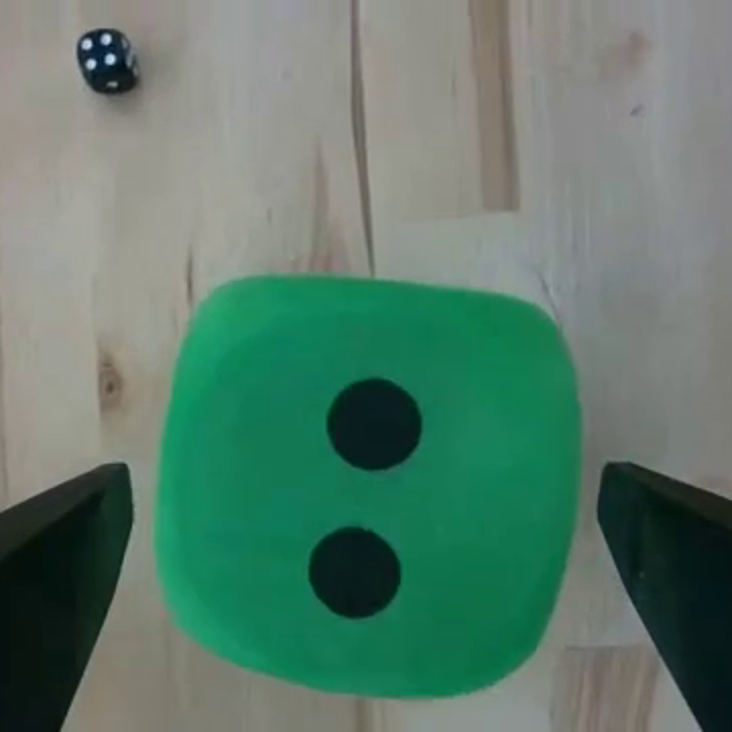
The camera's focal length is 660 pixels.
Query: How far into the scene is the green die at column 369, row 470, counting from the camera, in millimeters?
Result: 118 mm
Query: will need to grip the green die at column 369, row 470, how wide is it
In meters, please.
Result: 0.08 m
